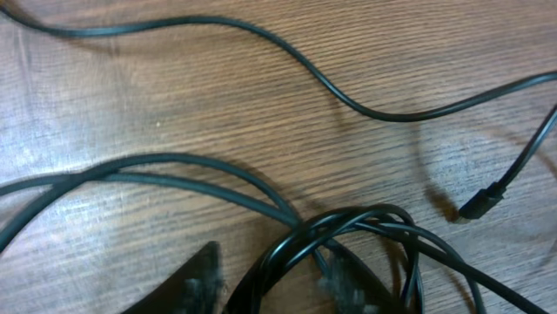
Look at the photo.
the small plug near <488, 196> lateral position vs fingertips (centimetres; positive means left) = -10
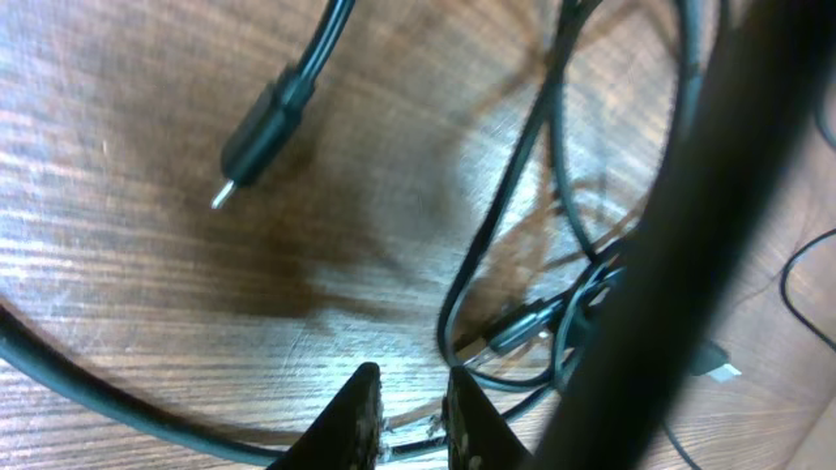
the small plug near <259, 137> lateral position vs fingertips (centimetres; use signs: + is left) = +3
